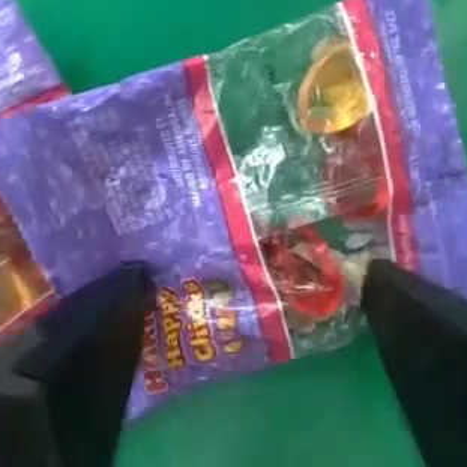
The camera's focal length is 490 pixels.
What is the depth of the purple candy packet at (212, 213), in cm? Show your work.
Physical size ≈ 8.8 cm
Edges: (41, 265), (460, 139)
Size in pixels = √((460 − 41)² + (265 − 139)²) = 438 px
Distance = focal length × physical size / size in pixels = 490 × 8.8 / 438 = 9.8 cm
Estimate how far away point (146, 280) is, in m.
0.101
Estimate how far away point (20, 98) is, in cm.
9.7
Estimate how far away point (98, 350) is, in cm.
7.4
